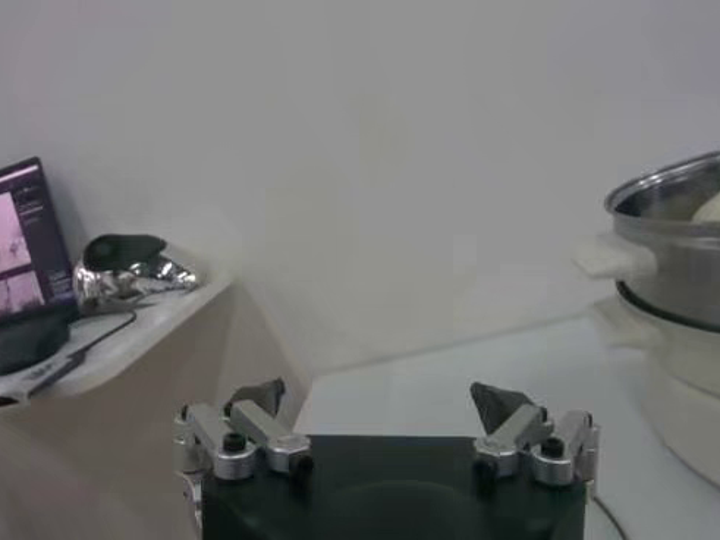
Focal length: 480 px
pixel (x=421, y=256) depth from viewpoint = 29.2 in
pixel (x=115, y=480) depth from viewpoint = 35.9 in
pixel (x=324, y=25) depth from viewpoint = 26.6 in
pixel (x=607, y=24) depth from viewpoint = 25.0 in
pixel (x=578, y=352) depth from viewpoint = 25.1 in
